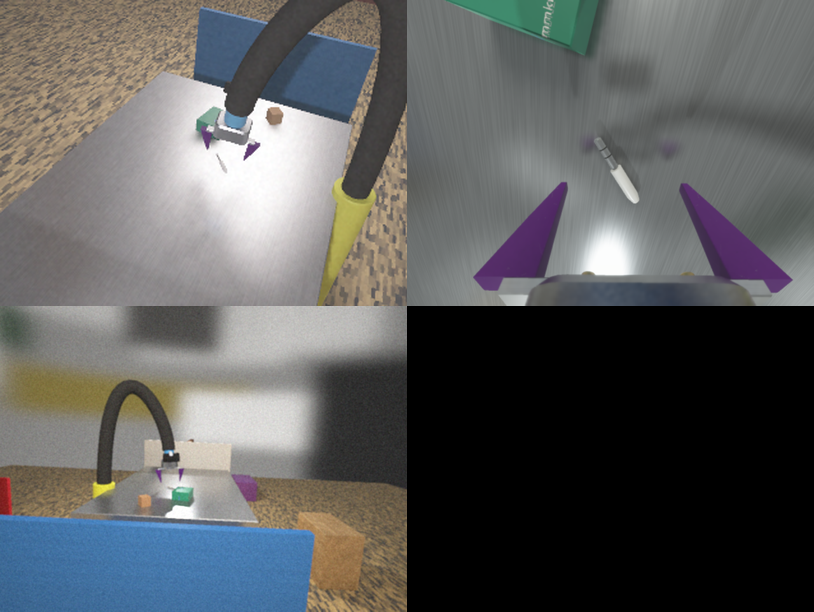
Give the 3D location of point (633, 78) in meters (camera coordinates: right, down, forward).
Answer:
(0.017, -0.053, 0.129)

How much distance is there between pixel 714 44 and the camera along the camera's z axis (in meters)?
0.117

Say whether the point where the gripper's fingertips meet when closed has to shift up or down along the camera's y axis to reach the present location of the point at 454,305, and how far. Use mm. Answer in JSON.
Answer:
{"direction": "down", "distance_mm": 202}

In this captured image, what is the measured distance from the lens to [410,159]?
0.567 feet

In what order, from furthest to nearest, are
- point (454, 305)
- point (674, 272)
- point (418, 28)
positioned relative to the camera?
point (454, 305) > point (674, 272) > point (418, 28)

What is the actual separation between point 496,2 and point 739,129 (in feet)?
0.561

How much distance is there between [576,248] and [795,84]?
235 millimetres

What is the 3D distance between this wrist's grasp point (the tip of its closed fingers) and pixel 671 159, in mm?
50

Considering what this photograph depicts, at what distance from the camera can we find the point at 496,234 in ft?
0.663

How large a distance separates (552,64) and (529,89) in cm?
2.7

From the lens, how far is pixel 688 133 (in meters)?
0.140

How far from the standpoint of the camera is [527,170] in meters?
0.166

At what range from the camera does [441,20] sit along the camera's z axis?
12.6 cm

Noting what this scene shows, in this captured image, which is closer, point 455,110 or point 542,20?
point 542,20

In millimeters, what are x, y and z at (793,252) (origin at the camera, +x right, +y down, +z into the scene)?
(179, 97, 175)

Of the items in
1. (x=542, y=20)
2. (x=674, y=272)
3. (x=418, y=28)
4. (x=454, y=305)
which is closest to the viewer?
(x=542, y=20)

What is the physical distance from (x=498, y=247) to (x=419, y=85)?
0.581ft

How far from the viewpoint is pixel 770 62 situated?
0.118 meters

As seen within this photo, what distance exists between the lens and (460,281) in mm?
241

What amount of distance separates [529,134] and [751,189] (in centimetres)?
19.4

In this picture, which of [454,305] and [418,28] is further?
[454,305]

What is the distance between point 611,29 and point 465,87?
0.121m

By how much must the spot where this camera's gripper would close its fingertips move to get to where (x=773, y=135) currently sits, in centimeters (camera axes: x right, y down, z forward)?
(11.3, -3.7, 0.7)

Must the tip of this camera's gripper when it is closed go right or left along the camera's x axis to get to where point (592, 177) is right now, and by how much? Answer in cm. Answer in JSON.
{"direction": "left", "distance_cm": 2.6}

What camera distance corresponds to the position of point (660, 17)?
0.114 metres

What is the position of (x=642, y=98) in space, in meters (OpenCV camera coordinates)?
(0.024, -0.040, 0.133)
